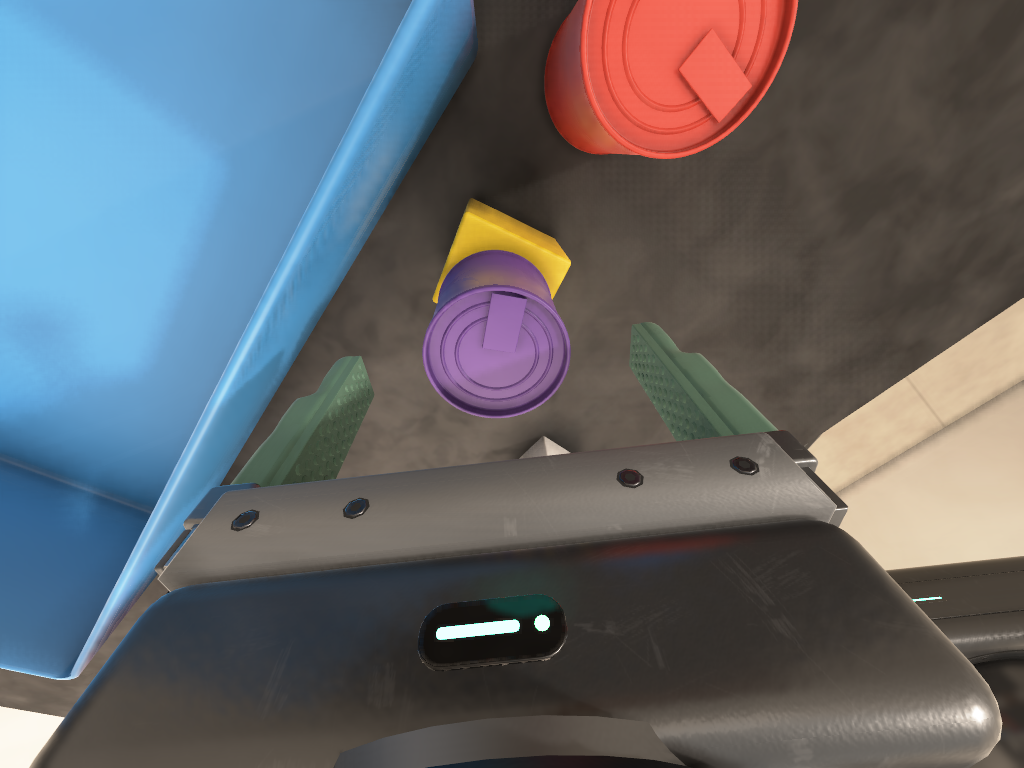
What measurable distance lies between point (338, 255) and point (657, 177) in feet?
0.625

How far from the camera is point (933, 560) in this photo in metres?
1.188

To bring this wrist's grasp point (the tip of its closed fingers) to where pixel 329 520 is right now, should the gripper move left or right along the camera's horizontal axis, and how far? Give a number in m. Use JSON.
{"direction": "left", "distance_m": 0.027}

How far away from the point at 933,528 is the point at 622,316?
1.644m

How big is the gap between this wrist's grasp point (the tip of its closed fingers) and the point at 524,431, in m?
0.179

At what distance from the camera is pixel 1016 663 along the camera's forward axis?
1.352 ft

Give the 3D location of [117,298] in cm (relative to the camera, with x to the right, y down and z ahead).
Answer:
(-25.8, -5.6, 25.3)

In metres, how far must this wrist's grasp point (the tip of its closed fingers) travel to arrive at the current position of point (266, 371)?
0.128

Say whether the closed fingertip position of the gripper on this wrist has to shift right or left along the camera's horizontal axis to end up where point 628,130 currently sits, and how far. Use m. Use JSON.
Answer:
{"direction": "right", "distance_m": 0.048}

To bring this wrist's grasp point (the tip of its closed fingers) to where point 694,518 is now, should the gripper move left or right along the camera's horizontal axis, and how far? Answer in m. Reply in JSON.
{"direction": "right", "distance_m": 0.035}

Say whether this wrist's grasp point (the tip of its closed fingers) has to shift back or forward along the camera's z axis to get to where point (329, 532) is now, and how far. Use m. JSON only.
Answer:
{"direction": "back", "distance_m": 0.096}

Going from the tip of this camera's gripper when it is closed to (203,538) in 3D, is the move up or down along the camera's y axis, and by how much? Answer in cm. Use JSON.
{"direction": "down", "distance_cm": 3.7}

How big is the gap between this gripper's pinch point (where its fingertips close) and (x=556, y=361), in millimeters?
25

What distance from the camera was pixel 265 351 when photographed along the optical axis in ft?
0.551

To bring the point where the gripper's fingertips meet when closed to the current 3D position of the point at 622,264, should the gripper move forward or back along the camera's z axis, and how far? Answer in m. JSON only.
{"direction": "forward", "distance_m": 0.100}

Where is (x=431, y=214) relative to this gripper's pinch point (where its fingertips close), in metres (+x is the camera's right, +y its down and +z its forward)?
(-0.044, -0.096, 0.078)

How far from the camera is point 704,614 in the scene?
0.049 metres

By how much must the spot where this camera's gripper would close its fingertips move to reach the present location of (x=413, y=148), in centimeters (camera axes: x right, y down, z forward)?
(-4.4, -10.8, 3.1)

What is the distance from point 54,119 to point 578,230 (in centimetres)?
29.0

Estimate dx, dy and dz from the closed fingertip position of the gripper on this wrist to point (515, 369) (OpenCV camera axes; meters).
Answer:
(0.007, 0.004, 0.005)
